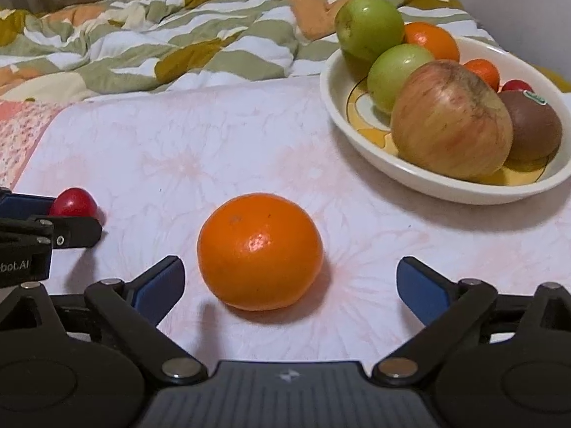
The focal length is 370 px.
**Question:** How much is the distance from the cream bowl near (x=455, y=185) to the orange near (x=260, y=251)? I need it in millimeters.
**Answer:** Close to 103 millimeters.

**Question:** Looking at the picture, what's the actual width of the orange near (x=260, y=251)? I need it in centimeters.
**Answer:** Probably around 5.7 centimeters.

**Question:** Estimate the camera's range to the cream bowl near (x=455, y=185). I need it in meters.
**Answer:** 0.175 meters or so.

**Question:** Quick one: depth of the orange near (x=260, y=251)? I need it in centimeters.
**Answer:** Close to 15.2 centimeters.

